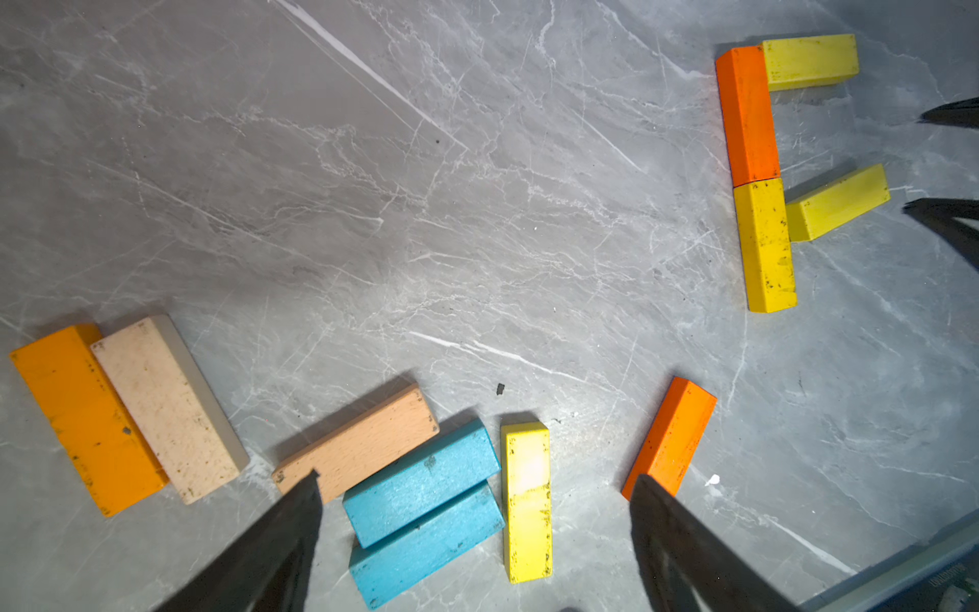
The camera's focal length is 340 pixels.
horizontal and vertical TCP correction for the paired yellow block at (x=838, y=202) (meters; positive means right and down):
0.276, -0.032
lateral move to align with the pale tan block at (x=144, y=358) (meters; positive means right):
-0.167
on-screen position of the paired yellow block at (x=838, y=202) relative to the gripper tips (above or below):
above
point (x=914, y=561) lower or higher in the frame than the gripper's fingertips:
lower
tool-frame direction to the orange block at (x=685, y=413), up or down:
down
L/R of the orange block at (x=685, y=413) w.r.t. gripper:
right
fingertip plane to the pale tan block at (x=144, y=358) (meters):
0.079
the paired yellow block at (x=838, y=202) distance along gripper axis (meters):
0.203
